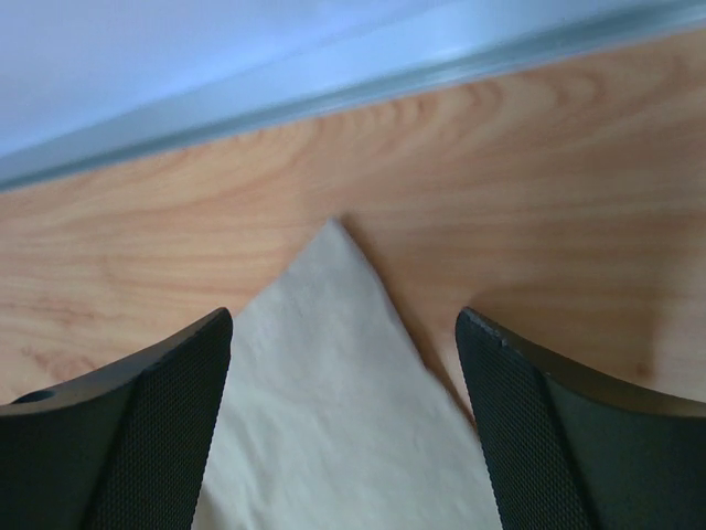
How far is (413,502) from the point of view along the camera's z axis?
16.8 centimetres

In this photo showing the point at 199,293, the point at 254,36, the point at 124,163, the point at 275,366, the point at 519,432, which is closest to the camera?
the point at 519,432

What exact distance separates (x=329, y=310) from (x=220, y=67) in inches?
4.99

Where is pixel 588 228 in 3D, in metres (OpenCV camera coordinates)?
(0.074, -0.011, 0.130)

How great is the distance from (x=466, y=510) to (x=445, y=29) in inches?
6.78

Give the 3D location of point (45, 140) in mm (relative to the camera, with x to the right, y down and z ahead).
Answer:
(-238, -96, 332)

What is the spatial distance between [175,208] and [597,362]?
208 millimetres

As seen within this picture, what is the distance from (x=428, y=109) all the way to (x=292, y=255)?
0.274 feet

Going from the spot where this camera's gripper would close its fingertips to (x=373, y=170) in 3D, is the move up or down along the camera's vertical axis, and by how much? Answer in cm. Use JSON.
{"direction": "up", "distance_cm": 5.7}

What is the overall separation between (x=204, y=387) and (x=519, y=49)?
0.471 ft

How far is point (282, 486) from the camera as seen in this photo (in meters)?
0.204

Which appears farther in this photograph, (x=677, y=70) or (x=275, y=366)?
(x=275, y=366)

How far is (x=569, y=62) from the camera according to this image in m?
0.130

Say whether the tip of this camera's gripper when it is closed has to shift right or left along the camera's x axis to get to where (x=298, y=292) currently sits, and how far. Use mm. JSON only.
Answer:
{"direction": "left", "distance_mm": 21}

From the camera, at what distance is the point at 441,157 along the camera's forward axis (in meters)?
0.153

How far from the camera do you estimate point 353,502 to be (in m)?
0.182

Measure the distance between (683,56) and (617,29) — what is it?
19 millimetres

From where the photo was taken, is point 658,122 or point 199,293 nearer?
point 658,122

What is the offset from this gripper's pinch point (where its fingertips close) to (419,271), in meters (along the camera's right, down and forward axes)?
(0.028, -0.017, 0.011)

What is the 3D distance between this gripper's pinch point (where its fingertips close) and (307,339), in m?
0.047

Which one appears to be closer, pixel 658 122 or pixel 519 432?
pixel 519 432

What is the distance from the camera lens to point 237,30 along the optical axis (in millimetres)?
168

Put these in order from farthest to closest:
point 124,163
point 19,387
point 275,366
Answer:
1. point 19,387
2. point 124,163
3. point 275,366

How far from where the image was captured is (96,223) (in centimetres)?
27.6

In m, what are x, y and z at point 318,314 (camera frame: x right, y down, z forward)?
(-0.013, 0.022, 0.186)

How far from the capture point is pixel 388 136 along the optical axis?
16.3 cm

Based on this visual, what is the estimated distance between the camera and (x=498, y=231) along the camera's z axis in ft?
0.474
